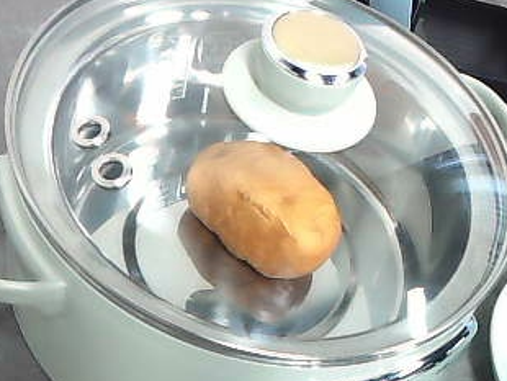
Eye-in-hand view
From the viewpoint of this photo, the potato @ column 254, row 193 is 38.3 cm away.
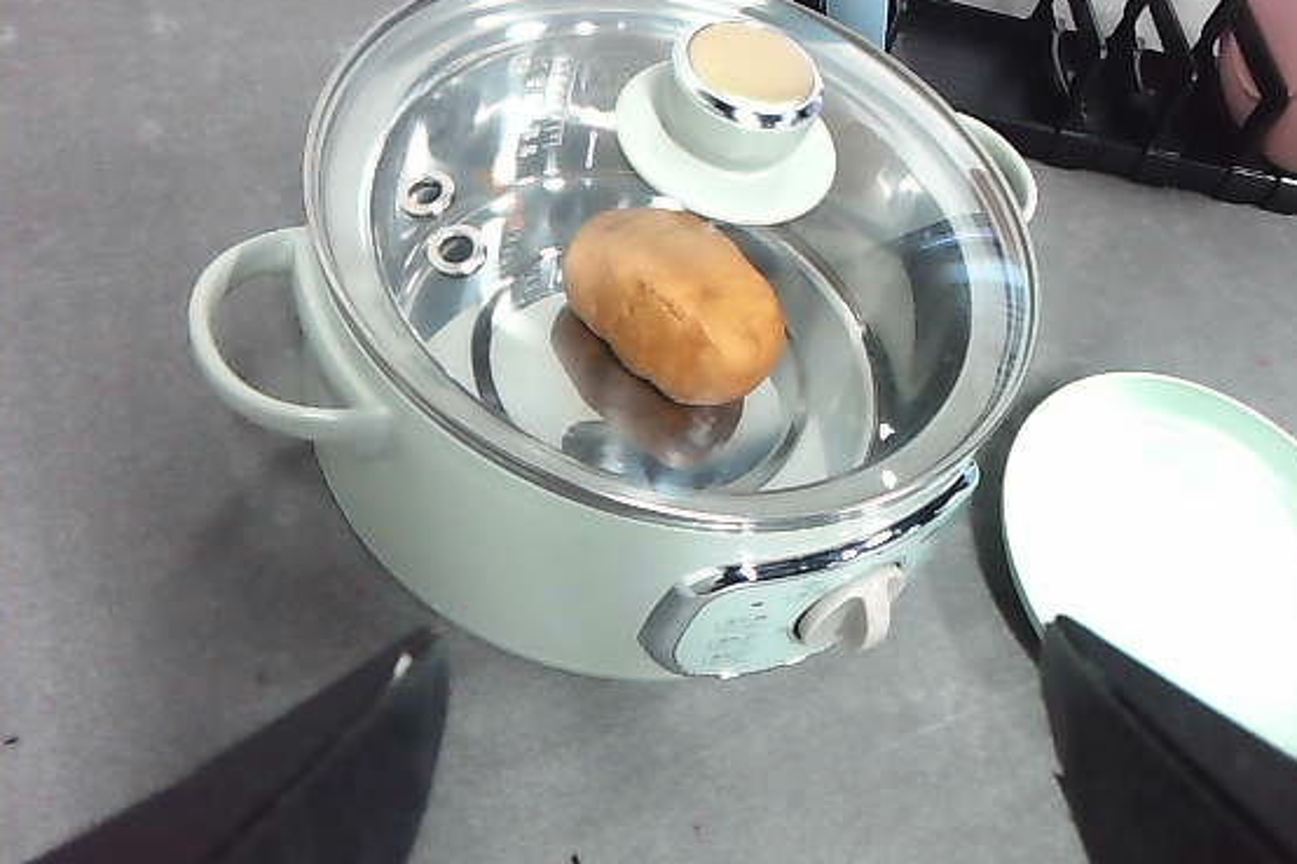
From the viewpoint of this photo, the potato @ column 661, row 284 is 38.3 cm away.
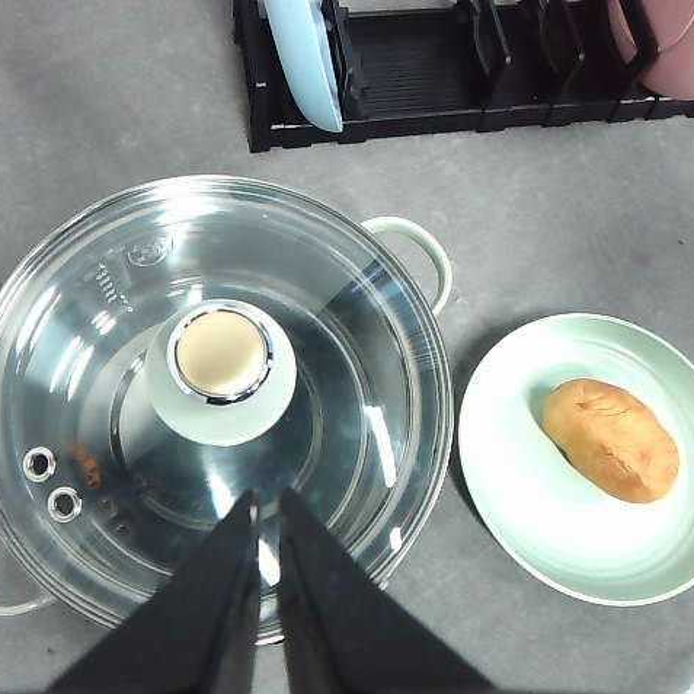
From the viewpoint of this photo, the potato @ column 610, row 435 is 43.4 cm away.
